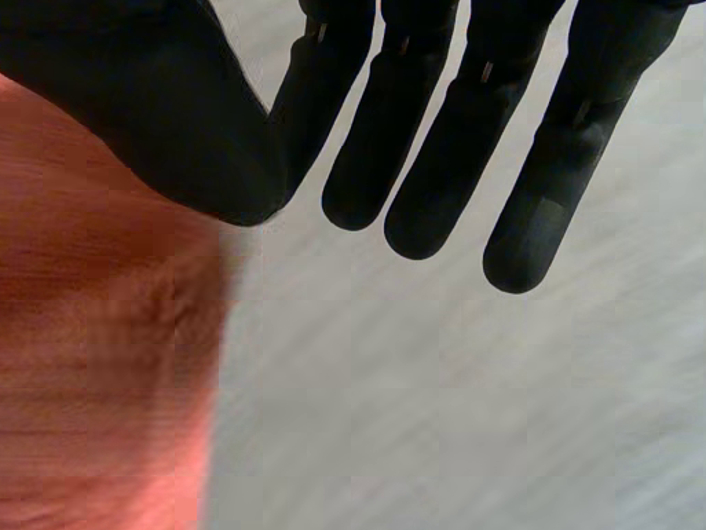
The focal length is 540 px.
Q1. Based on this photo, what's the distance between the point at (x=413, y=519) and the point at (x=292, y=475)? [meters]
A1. 0.130 meters

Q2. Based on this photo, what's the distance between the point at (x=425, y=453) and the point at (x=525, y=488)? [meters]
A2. 0.110 meters

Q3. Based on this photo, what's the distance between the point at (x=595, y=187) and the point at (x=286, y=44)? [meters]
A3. 0.342 meters

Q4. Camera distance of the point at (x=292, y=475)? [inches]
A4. 20.7 inches

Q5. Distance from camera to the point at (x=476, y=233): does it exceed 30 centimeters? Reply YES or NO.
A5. YES

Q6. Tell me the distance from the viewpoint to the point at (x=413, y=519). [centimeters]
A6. 53.8 centimeters

